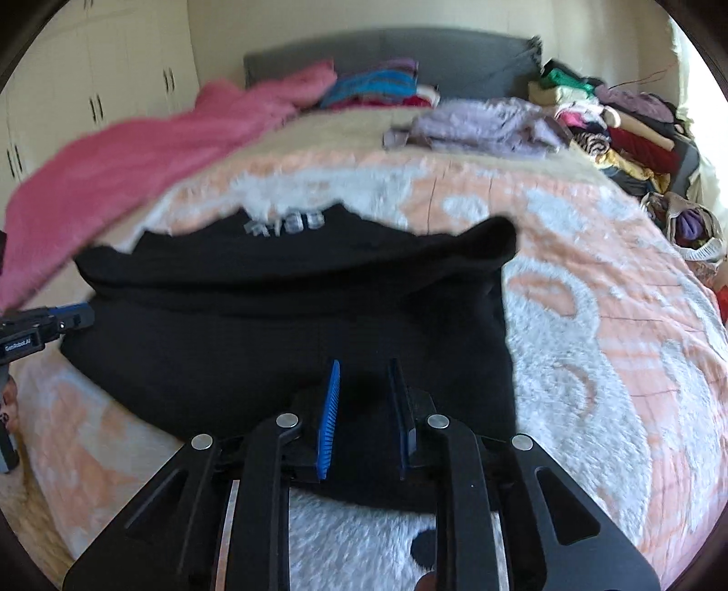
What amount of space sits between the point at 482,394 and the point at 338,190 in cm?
33.0

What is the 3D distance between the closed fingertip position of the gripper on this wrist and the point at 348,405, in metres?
0.017

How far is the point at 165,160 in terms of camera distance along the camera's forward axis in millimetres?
583

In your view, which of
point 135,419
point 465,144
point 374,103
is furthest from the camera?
point 374,103

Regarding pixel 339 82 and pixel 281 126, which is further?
pixel 339 82

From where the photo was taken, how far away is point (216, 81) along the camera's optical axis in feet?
3.398

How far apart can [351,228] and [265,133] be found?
1.013 metres

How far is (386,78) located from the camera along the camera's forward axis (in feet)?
3.883

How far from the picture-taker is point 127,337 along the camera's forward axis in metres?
0.167

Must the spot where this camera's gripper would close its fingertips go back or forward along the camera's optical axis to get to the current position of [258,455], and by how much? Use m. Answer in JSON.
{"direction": "back", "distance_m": 0.070}

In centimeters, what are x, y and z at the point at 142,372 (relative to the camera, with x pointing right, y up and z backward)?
(-15.6, -5.2, -14.8)

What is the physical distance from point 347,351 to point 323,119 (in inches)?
48.88

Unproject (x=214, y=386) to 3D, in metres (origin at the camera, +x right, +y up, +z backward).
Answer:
(-0.086, -0.052, -0.142)

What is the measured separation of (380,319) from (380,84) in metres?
1.572

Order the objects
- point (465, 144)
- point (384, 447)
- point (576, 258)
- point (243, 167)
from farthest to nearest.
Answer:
1. point (465, 144)
2. point (243, 167)
3. point (576, 258)
4. point (384, 447)

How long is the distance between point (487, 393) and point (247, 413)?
4.96 inches

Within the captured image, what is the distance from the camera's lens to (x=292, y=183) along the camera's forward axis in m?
0.412

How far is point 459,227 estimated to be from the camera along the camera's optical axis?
0.283m

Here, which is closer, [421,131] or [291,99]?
[421,131]

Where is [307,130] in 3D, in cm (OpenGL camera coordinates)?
(-19.9, 61.2, -87.4)

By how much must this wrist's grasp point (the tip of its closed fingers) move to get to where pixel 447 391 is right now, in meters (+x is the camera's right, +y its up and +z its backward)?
(0.042, -0.011, -0.002)

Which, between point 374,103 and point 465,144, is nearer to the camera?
point 465,144

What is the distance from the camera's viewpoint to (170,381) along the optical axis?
0.145 metres

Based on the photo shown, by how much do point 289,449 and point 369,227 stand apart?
0.749 feet

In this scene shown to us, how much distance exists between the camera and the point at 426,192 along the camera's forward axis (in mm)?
344

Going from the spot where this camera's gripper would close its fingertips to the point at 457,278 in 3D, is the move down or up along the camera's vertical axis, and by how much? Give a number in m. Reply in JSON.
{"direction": "up", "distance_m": 0.048}

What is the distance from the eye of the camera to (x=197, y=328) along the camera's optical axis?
0.175 m
